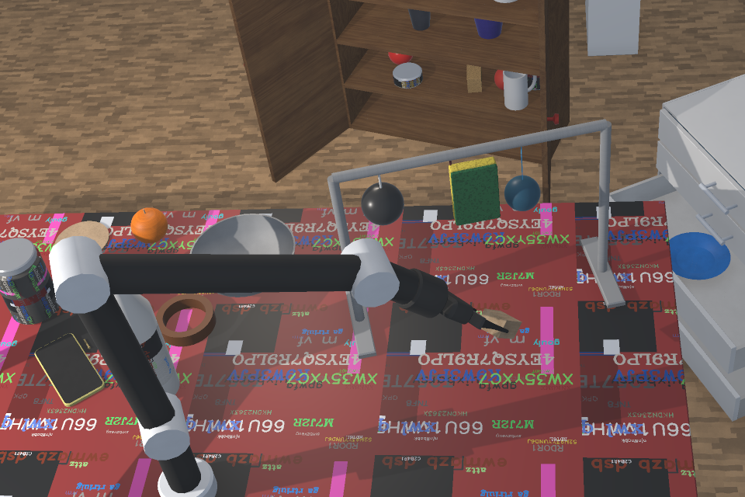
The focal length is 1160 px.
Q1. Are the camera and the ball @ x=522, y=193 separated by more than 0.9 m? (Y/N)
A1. Y

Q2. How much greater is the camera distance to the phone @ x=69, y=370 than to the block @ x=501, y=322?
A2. 0.28 m

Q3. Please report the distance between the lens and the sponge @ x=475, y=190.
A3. 1.78 m

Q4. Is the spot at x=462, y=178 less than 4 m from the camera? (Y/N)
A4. Y

